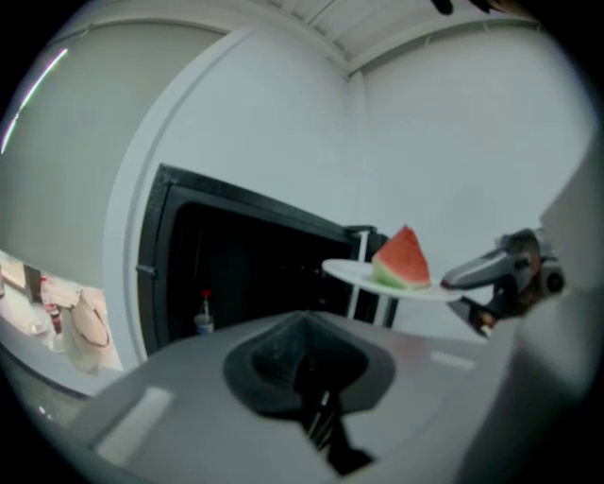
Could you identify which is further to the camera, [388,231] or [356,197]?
[356,197]

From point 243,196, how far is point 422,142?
0.881m

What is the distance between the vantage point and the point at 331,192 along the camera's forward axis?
2.452ft

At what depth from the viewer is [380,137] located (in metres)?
0.691

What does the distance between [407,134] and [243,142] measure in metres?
0.838

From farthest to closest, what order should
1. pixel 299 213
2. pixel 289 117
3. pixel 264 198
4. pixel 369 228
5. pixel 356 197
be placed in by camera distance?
pixel 356 197, pixel 289 117, pixel 369 228, pixel 299 213, pixel 264 198

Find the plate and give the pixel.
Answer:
(355, 273)

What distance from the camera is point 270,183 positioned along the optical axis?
1.820 ft

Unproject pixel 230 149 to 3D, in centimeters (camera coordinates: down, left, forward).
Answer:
(-35.6, 28.3, 45.8)

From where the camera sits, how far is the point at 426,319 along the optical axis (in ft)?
1.395

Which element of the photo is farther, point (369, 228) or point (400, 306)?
point (400, 306)

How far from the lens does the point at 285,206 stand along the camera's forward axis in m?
0.199

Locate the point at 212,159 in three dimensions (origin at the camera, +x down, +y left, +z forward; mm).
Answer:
(-303, 334, 425)

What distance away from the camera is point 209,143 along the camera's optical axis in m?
0.411

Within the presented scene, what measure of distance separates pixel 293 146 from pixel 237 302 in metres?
0.712

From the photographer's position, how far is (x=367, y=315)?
0.886 feet

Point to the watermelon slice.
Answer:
(403, 259)

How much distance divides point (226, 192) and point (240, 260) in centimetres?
34.7

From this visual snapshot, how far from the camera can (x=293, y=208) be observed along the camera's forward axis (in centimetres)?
20.9
